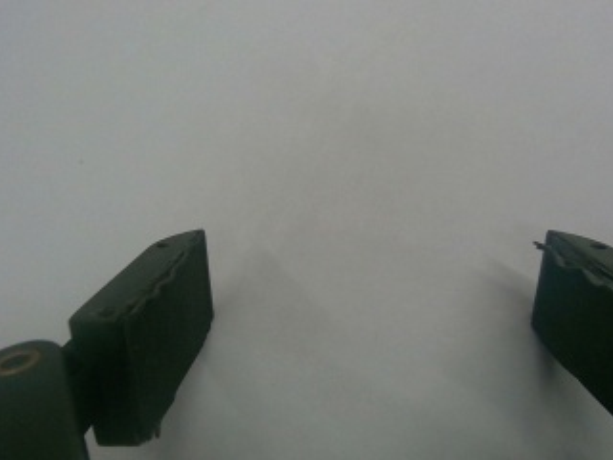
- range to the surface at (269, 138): 0.130 m.
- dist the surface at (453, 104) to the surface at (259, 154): 0.064 m.
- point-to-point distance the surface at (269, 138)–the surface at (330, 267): 0.045 m.
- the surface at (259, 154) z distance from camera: 0.127 m.
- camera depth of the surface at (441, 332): 0.104 m.
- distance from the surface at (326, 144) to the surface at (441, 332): 0.064 m.
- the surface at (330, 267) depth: 0.115 m.
